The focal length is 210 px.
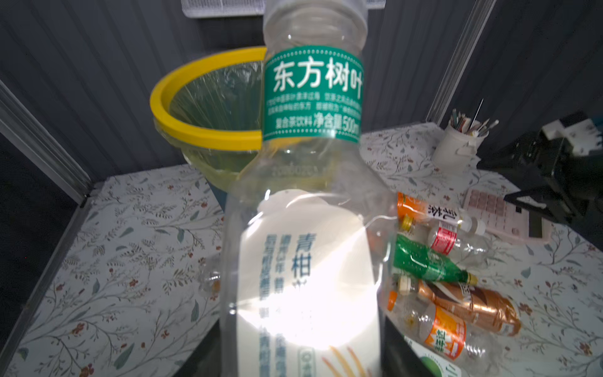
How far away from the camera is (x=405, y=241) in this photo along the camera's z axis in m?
0.428

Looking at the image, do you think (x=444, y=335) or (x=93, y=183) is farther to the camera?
(x=93, y=183)

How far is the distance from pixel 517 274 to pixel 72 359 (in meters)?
0.804

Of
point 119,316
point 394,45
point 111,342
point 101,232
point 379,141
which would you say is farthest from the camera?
point 379,141

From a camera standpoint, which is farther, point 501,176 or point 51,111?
point 501,176

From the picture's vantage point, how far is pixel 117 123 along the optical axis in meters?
0.549

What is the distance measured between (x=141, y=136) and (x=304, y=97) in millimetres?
686

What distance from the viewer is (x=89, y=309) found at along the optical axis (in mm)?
383

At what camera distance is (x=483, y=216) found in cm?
49.1

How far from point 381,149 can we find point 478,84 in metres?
0.354

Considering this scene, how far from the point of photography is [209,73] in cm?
36.2

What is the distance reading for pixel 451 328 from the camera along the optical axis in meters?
0.306

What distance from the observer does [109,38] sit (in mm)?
442

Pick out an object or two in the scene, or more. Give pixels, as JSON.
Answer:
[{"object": "white cap", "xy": [316, 6]}]

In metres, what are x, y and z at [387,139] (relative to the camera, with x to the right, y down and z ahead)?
(0.296, -0.158, 0.732)

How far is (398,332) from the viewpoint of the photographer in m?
0.073

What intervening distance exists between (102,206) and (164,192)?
14.7 cm

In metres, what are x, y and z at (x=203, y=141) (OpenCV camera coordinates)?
(-0.099, -0.045, 0.214)
